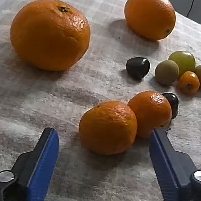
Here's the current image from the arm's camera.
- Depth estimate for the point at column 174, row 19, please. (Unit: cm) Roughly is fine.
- Along the camera's viewing axis, the point at column 174, row 19 is 28 cm out.
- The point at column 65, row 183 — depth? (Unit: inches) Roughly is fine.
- Along the camera's viewing axis, the point at column 65, row 183 is 5 in out.
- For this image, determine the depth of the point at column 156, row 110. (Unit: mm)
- The point at column 156, row 110 lies at roughly 166 mm from the camera.
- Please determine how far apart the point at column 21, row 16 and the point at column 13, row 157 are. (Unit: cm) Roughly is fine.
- From the point at column 21, row 16 to the point at column 13, row 157 it is 12 cm.
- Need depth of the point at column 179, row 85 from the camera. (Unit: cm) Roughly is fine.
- The estimated depth of the point at column 179, row 85 from the camera is 24 cm.
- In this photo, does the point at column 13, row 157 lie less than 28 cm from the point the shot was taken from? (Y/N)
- Y
